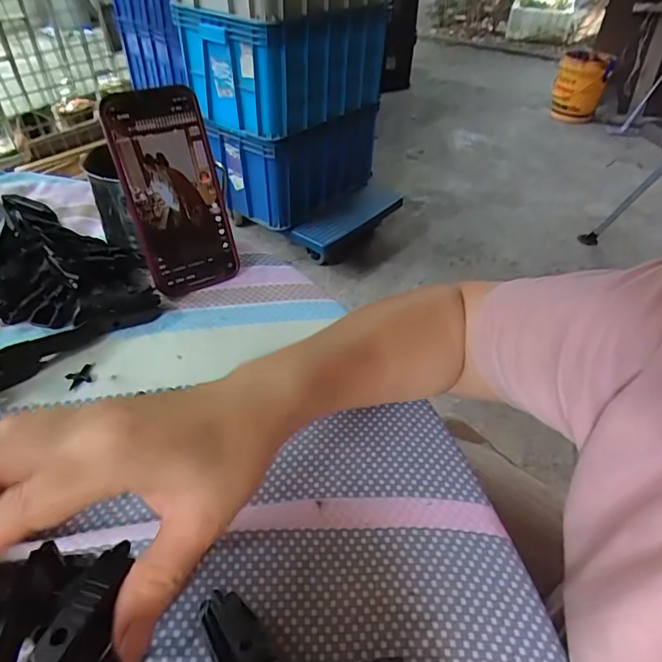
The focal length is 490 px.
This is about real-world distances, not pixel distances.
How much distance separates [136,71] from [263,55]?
4.732 ft

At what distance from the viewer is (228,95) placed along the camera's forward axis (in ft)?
4.996

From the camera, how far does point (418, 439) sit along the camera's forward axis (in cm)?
32.8

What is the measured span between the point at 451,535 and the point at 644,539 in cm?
9.5

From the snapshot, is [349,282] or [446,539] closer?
[446,539]

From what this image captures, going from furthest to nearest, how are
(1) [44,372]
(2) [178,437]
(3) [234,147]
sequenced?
(3) [234,147] → (1) [44,372] → (2) [178,437]

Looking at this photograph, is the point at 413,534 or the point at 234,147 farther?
the point at 234,147

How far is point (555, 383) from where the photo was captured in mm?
291

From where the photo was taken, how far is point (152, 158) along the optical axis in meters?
0.394

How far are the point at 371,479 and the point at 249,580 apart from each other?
0.090 m

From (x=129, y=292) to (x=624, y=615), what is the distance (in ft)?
1.234

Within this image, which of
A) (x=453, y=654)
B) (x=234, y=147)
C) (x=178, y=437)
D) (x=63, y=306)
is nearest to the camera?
(x=178, y=437)

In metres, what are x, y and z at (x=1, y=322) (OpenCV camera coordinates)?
(-0.264, -0.007, 0.393)

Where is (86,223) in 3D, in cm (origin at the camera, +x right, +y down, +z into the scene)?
(-25.2, -11.1, 50.5)

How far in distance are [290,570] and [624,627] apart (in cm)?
15.8

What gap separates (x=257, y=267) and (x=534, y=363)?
0.885ft

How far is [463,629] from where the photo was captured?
9.70 inches

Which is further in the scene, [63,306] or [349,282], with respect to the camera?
[349,282]

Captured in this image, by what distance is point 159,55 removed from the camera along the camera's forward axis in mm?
2167

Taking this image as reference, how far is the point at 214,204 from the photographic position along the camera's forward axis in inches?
16.86

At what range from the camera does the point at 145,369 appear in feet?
1.206

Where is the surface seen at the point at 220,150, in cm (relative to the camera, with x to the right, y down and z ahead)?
(-39.2, -64.1, 174.0)

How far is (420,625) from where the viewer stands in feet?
0.811
